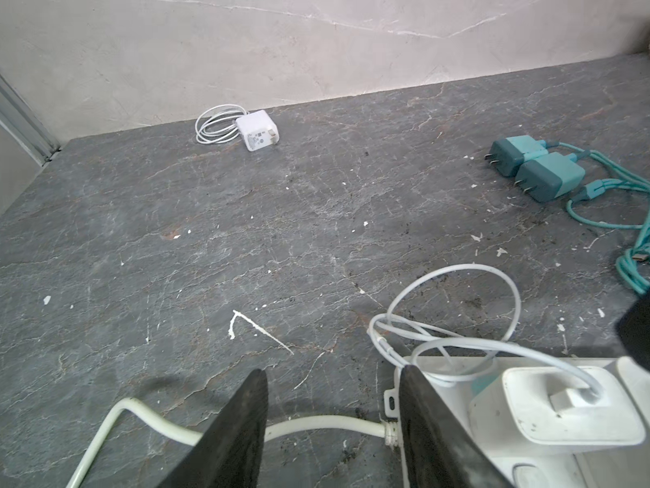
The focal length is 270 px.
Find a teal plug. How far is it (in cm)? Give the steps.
Position in the image: (551, 175)
Opposite edges: (541, 155), (558, 197)
Span in the image = sqrt((558 - 541)**2 + (197 - 155)**2) = 45 px
True span ~ 4.7 cm
Depth = focal length * true span / span in the image = 270 * 4.7 / 45 = 28.2 cm
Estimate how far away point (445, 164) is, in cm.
34.9
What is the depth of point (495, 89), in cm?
45.9
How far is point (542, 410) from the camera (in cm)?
11.0
